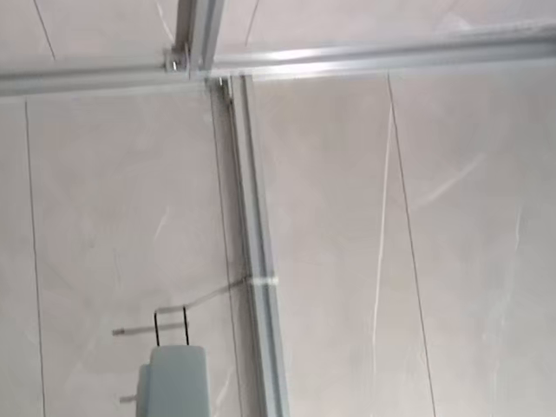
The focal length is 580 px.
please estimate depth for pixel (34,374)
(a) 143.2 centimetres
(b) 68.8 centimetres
(b) 68.8 centimetres
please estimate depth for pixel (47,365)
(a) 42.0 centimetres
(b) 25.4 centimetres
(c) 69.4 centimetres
(c) 69.4 centimetres
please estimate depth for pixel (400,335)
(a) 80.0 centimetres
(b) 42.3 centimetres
(a) 80.0 centimetres
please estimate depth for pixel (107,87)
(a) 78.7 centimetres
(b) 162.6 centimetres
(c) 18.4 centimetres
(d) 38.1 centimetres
(a) 78.7 centimetres
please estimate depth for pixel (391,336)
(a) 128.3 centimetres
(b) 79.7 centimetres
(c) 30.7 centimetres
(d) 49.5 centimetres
(b) 79.7 centimetres
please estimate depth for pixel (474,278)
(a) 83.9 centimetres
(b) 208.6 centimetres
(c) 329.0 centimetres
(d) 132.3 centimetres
(a) 83.9 centimetres
